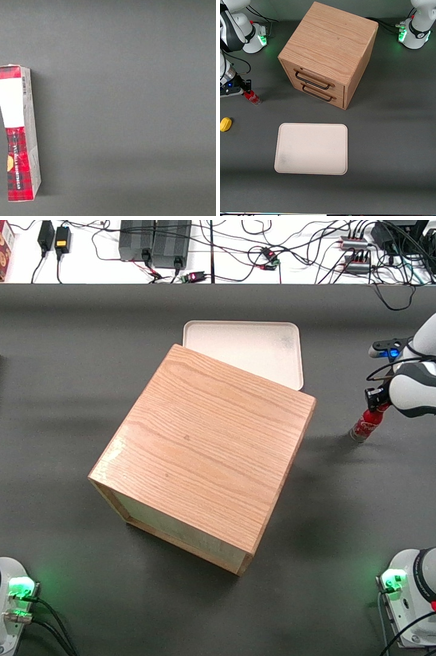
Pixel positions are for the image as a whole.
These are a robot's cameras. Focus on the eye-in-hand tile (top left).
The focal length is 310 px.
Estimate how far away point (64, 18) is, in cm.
49.8
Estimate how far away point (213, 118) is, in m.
0.530
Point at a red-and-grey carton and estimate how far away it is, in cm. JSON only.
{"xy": [18, 134], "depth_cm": 46.9}
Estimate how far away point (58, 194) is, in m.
0.559
